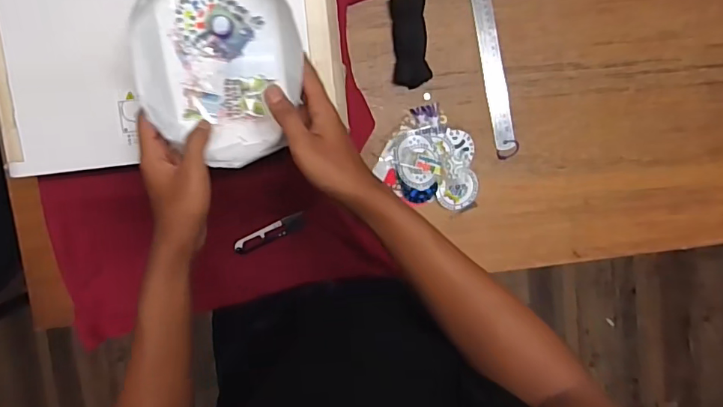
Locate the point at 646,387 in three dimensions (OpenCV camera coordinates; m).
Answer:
(0.929, 0.609, 1.712)

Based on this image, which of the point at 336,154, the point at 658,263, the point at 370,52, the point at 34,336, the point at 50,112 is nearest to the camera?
the point at 336,154

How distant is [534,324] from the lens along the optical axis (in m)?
0.418

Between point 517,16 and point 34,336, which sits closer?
point 517,16

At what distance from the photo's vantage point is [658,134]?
0.780 m

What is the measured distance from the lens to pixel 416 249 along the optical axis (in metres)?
0.439

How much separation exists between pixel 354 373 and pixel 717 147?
662mm

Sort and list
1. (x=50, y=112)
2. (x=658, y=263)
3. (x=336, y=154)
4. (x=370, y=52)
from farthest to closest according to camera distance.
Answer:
(x=658, y=263) > (x=370, y=52) > (x=50, y=112) > (x=336, y=154)

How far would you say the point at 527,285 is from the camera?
1.599 metres

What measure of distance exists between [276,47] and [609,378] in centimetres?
167.9

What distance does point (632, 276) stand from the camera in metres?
1.653

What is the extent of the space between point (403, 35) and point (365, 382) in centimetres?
47.8

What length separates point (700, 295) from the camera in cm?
169.5

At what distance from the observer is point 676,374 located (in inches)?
67.87

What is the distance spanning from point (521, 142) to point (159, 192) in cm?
54.1

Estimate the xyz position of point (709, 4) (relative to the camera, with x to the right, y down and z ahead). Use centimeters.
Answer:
(49.2, -28.4, 75.2)

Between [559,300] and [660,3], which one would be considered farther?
[559,300]

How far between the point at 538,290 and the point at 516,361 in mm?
1350

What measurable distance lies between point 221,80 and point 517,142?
18.14 inches

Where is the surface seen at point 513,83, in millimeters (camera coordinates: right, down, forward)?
(221, -177, 743)

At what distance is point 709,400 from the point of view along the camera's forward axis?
1738 millimetres

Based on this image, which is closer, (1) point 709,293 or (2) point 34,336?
(2) point 34,336

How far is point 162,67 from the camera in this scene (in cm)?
47.9
